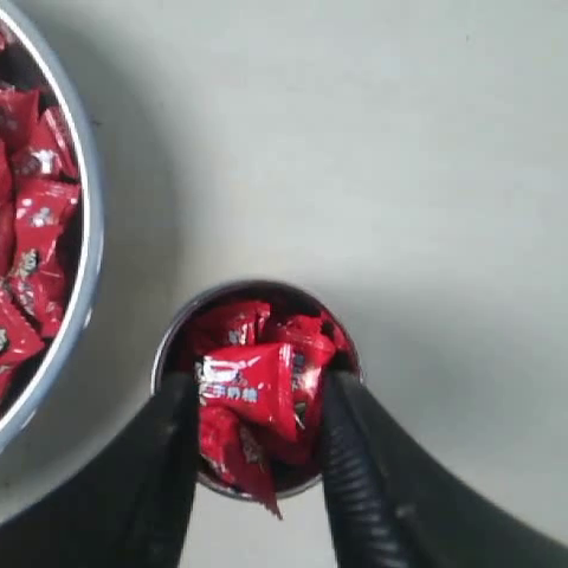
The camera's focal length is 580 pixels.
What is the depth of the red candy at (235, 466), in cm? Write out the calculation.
True size ~ 1.4 cm
Edges: (221, 478), (259, 448)
Apparent size = sqrt((259 - 221)**2 + (478 - 448)**2) = 48 px
Depth = focal length * true size / apparent size = 580 * 1.4 / 48 = 16.9 cm
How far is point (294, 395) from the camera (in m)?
0.19
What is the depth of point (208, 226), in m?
0.26
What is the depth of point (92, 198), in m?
0.22
